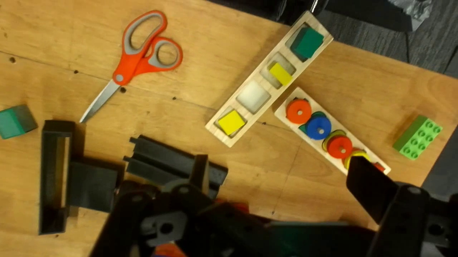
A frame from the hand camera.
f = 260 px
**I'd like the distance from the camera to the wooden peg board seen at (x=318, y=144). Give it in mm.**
Roughly 411 mm from the viewpoint.

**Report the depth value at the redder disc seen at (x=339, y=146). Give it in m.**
0.396 m or so.

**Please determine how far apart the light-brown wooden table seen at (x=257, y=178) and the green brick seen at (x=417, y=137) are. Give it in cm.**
Around 25.0 cm.

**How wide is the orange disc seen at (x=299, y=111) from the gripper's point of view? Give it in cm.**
About 3.8 cm.

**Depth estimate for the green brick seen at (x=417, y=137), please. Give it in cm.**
Looks like 39.6 cm.

